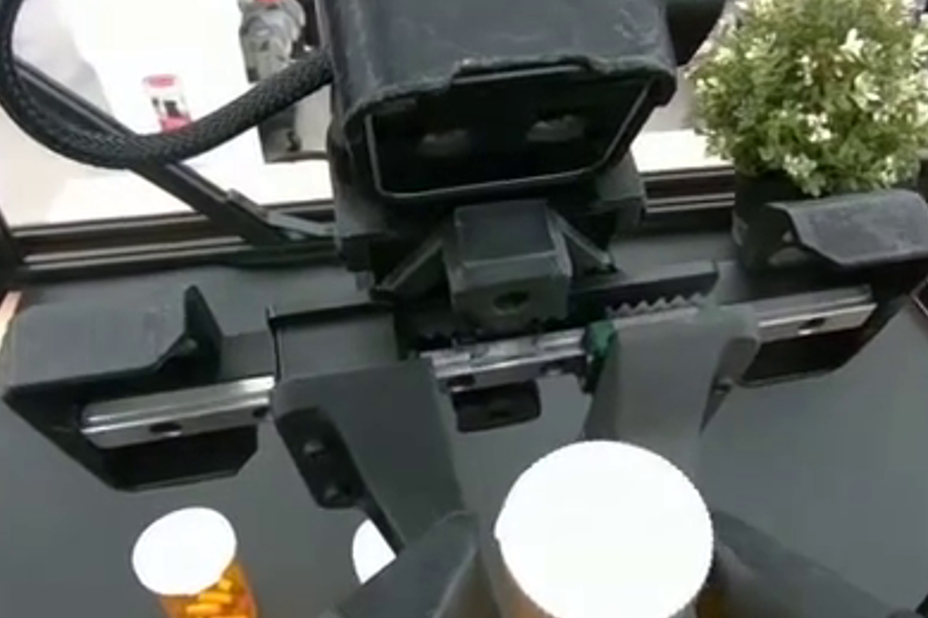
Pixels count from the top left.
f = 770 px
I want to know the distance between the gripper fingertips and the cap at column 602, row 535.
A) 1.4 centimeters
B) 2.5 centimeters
A
